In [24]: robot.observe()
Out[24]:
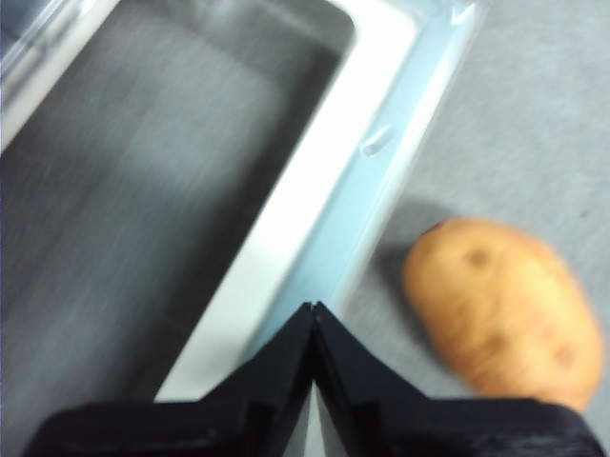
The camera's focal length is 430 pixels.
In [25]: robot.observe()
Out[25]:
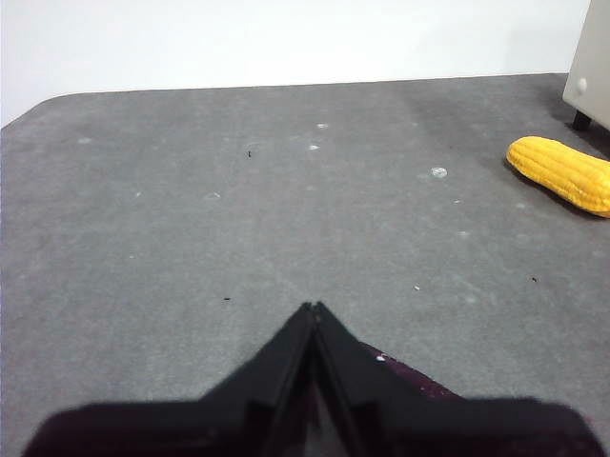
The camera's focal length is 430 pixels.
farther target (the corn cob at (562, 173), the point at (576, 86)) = The point at (576, 86)
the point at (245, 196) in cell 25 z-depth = 42.0 cm
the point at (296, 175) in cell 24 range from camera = 17.1 cm
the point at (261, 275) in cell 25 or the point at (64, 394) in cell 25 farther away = The point at (261, 275) in cell 25
